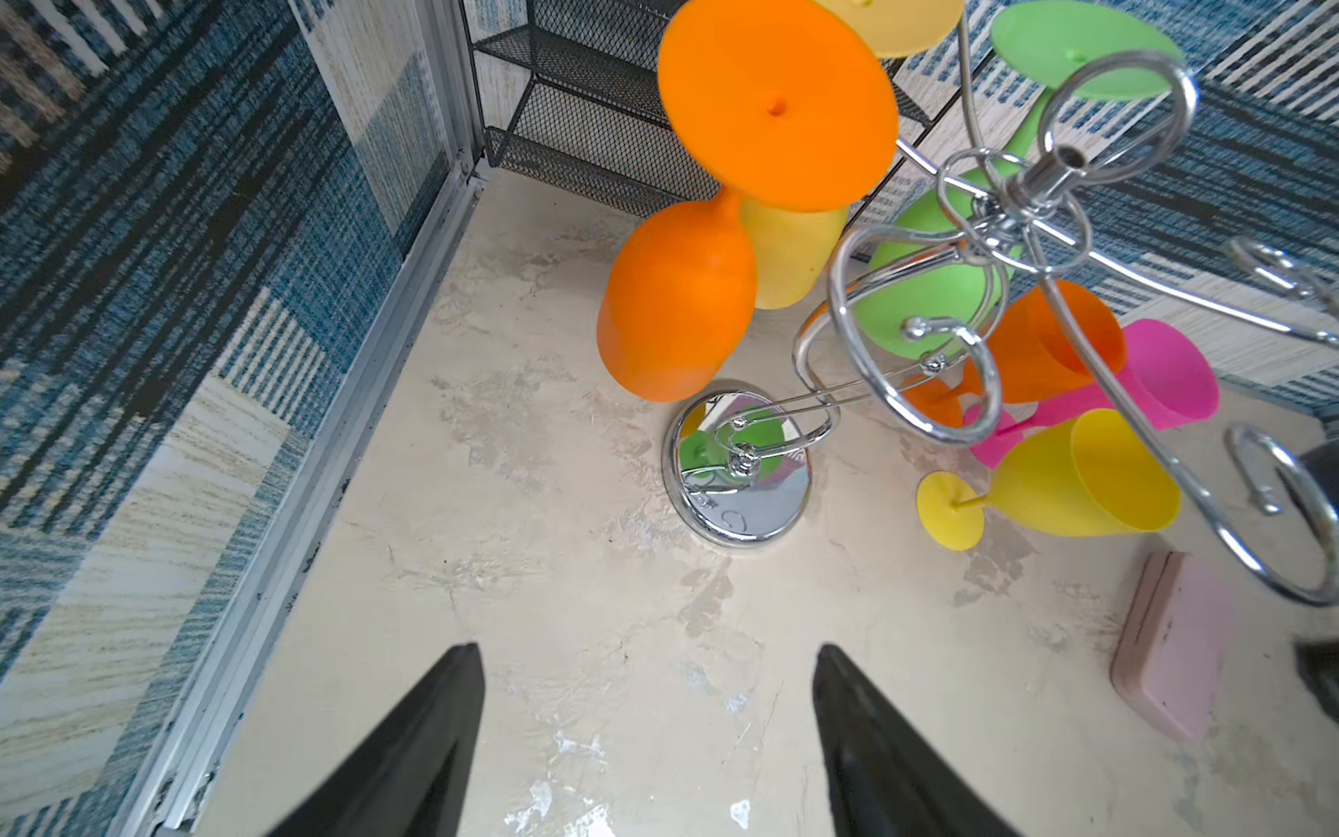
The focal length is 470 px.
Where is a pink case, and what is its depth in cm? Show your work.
Position in the image: (1183, 612)
Endpoints: (1153, 725), (1195, 558)
Size in the image = √((1195 − 1153)² + (725 − 558)²) = 172 px
True size ≈ 16.5 cm
Depth = focal length × true size / size in the image = 470 × 16.5 / 172 = 45.1 cm
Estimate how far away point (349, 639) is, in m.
0.361
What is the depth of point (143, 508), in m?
0.295
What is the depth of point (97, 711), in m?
0.301
